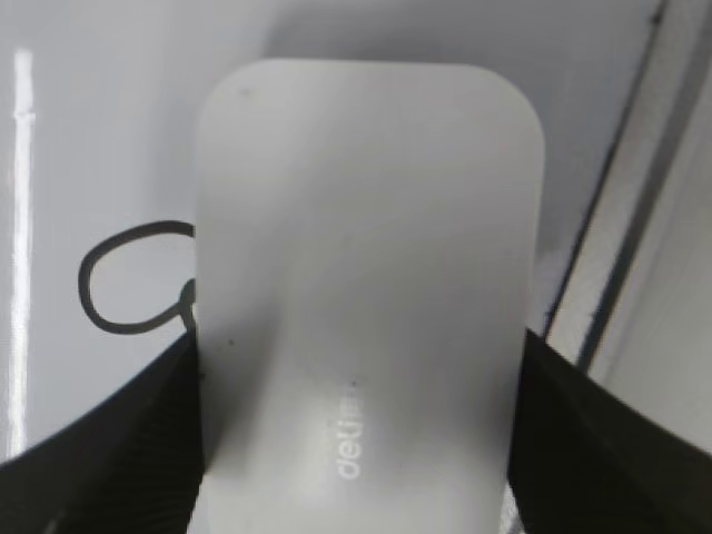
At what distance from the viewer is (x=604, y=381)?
0.159 m

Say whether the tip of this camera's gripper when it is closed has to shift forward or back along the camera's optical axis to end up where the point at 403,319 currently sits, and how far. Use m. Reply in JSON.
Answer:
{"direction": "back", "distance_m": 0.022}

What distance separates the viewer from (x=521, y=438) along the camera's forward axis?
0.331ft

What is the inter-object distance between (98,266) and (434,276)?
0.101 meters

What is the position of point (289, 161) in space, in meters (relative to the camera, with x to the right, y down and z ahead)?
(-0.012, -0.015, 0.095)

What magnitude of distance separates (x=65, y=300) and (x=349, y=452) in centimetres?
9.9

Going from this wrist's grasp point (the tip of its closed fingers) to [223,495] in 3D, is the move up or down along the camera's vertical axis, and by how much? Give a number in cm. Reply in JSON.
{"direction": "down", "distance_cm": 2.4}

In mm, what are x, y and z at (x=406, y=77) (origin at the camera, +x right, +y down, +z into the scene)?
(8, -28, 90)

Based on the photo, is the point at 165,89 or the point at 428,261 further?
the point at 165,89

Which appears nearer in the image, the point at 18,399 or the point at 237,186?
the point at 237,186

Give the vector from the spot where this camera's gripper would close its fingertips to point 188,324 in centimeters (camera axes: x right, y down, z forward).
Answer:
(-4.7, -0.4, 3.3)

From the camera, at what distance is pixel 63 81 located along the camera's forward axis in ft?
0.450

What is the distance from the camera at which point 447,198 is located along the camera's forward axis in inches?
3.70

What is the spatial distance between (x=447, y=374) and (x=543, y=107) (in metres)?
0.069

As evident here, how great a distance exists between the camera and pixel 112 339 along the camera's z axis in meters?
0.159

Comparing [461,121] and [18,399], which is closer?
[461,121]

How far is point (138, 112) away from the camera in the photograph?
13.8 centimetres

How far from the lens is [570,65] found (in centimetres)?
12.7

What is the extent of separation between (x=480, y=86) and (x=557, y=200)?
2.25 inches

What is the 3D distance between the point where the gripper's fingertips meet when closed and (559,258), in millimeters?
60

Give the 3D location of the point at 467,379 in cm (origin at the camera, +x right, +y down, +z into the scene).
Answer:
(2.0, 2.4, 10.0)

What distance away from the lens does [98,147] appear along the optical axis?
0.142m

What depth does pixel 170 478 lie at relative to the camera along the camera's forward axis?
0.091m

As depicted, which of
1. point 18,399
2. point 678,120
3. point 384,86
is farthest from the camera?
point 18,399

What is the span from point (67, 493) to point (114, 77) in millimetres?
104

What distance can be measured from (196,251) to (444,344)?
0.048m

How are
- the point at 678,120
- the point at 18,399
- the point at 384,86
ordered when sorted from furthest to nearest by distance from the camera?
the point at 18,399 > the point at 678,120 > the point at 384,86
